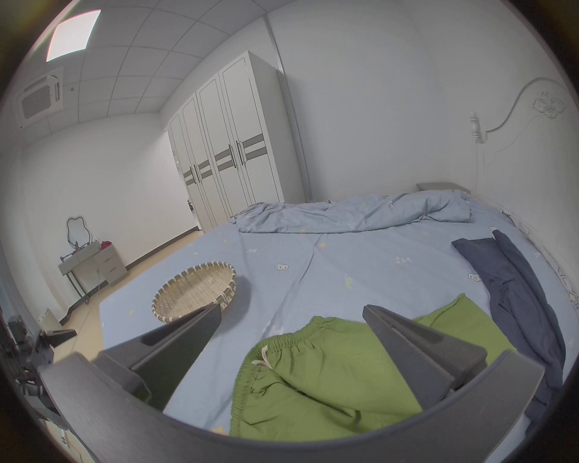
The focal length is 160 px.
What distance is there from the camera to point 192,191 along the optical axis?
1991 millimetres

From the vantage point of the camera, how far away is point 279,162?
1311 mm

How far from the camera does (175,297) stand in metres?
0.453

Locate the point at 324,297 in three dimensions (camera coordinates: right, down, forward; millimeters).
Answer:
(91, 170, 384)

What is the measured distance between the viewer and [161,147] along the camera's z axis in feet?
9.309

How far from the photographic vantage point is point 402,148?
3.726ft

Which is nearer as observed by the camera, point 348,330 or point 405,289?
point 348,330

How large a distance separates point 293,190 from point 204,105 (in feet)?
4.449

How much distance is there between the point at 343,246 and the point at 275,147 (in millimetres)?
1086

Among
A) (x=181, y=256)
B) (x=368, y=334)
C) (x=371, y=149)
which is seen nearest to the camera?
(x=368, y=334)

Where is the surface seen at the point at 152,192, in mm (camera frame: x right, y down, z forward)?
(-3215, -925, 2874)

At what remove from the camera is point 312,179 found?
5.541 ft

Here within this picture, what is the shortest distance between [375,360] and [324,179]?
5.433 feet

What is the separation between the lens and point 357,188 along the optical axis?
4.961 feet

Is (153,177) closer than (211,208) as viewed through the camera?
No

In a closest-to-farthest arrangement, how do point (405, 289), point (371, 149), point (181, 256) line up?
point (405, 289), point (181, 256), point (371, 149)

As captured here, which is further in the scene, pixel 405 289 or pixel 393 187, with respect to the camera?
pixel 393 187

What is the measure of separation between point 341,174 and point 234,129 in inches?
44.99

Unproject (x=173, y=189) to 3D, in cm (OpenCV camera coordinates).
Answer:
(-290.3, -105.8, 330.4)

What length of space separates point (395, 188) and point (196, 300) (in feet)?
5.718

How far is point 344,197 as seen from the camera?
5.306 feet

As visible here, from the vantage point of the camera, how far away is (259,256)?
659mm

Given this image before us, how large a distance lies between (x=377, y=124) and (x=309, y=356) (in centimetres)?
169.9
